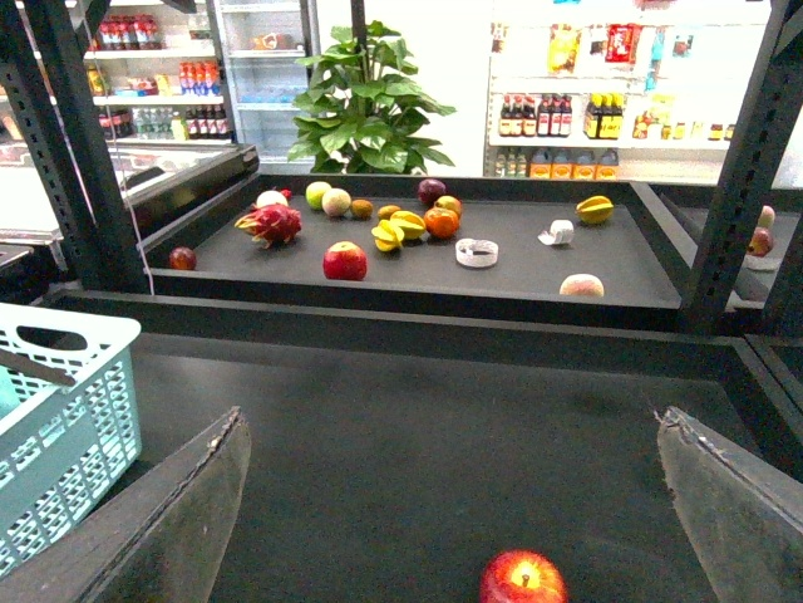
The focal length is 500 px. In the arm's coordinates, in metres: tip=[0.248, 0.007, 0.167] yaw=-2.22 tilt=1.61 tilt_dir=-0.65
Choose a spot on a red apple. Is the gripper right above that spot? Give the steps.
Red apple: at (523, 579)
Going straight down, the gripper lands: below the picture
Gap right in the picture ≈ 0.092 m
Gap up in the picture ≈ 0.209 m
Picture right, in the arm's axes = (cos(yaw), sin(yaw)) = (cos(-2.22), sin(-2.22)) = (-0.605, -0.797)
Picture up, in the arm's axes = (-sin(yaw), cos(yaw)) = (0.797, -0.605)
Move = gap right × picture right + gap up × picture up = 0.092 × (-0.605, -0.797) + 0.209 × (0.797, -0.605) = (0.111, -0.200) m
Target = tip + move = (0.248, 0.007) + (0.111, -0.200) = (0.359, -0.193) m
Distance to move = √(0.111² + (-0.200)²) = 0.229 m
Lined up (within 0.02 m)? 0.229 ≥ 0.02, so no
